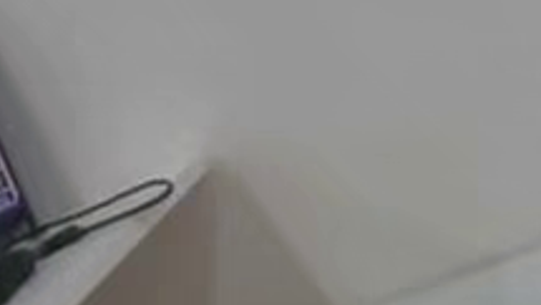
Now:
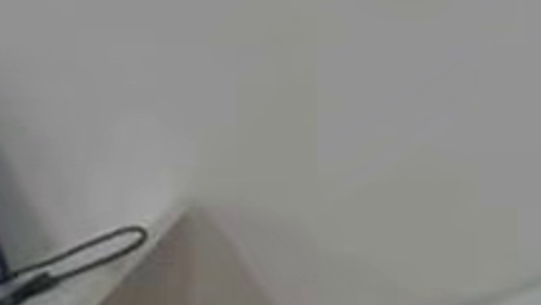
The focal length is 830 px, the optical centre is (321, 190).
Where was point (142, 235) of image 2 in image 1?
[168, 187]
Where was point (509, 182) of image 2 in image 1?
[532, 134]
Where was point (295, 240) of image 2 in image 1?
[318, 195]
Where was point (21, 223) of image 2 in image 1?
[49, 177]
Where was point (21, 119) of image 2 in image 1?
[46, 77]
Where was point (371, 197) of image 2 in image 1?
[393, 151]
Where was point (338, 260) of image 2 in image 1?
[361, 214]
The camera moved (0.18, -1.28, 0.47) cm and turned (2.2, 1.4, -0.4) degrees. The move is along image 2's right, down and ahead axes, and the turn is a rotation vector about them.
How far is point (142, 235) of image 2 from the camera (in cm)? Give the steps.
Same point in image 1: (168, 187)
Lens distortion: small
Without the rotation = (168, 187) rotated by (-2.2, -1.4, 0.4) degrees = (147, 218)
Disparity in y = 218 - 235 = -17 px
Pixels from centre = 218 - 190 = 28 px
Depth = (focal length * move down - pixels from centre * move ahead) / disparity = (830 * (-1.28) - 28 * 0.47) / (-17) = (-1062.4 - 13.16) / (-17) = -1075.56 / (-17) = 63.3 cm
